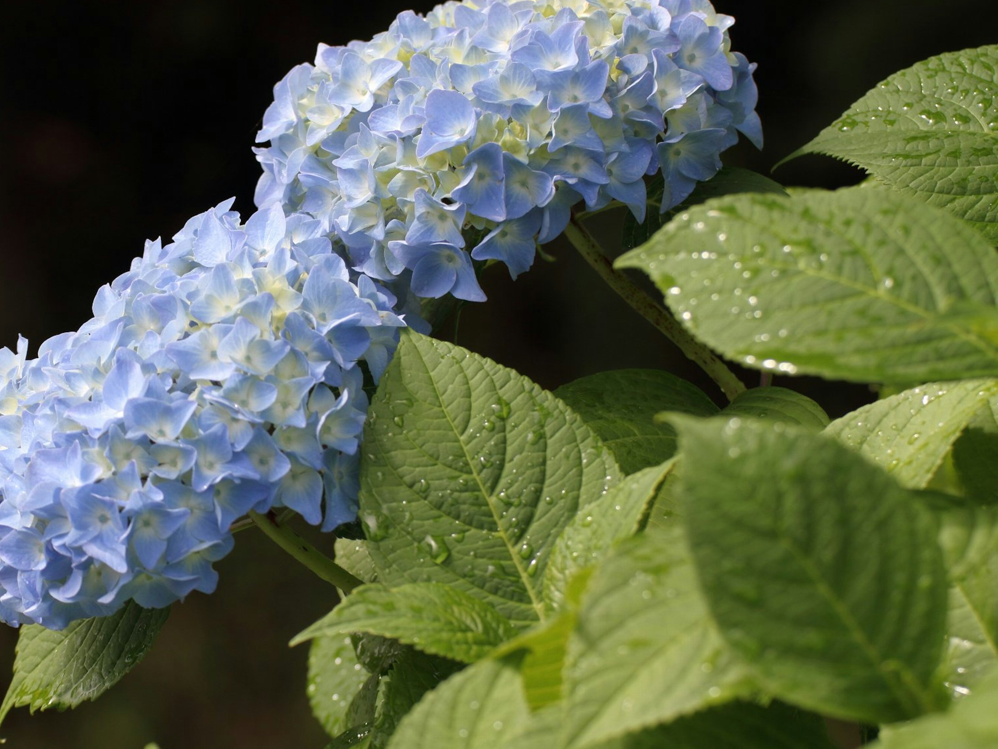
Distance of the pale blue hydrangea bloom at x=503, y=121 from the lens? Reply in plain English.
450 millimeters or so.
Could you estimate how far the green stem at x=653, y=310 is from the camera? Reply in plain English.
That's 505 millimeters.
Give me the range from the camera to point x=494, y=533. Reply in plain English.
Somewhere near 392 millimeters.
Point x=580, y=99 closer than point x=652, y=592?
No
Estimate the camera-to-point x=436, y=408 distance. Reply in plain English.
Around 402 millimeters.
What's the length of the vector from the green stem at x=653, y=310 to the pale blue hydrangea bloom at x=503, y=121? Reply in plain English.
Just about 94 millimeters.
